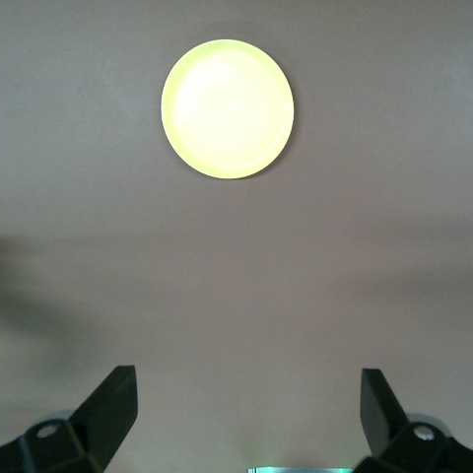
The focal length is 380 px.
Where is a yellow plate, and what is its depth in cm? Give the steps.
Position in the image: (227, 93)
Opposite edges: (227, 39), (227, 177)
Apparent span = 177 − 39 = 138 px
Real span ≈ 18.4 cm
Distance from the camera = focal length × real span ÷ apparent span = 380 × 18.4 ÷ 138 = 50.7 cm
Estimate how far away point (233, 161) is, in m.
0.55
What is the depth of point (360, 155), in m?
0.55
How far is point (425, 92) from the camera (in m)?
0.53
